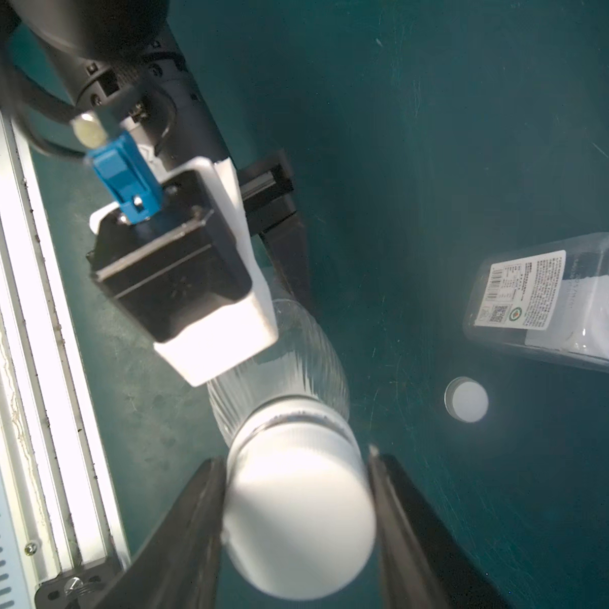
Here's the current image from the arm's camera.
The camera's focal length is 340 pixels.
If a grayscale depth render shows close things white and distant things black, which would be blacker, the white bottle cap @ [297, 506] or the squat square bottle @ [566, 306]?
the squat square bottle

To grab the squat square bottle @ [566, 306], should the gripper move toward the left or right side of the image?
right

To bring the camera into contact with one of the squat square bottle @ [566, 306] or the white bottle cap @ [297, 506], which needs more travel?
the squat square bottle

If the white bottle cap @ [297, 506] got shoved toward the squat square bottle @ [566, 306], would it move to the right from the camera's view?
yes

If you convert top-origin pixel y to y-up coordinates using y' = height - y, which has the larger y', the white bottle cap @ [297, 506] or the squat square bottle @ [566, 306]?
the squat square bottle

